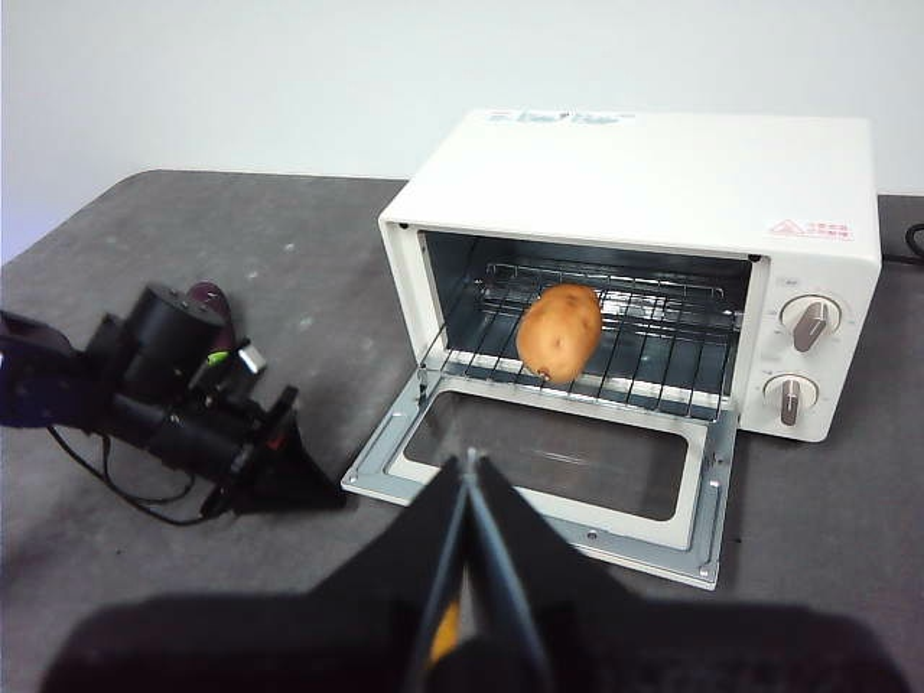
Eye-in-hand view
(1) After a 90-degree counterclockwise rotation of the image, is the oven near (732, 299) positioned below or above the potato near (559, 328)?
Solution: above
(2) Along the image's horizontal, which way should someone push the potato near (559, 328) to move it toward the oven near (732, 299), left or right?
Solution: right
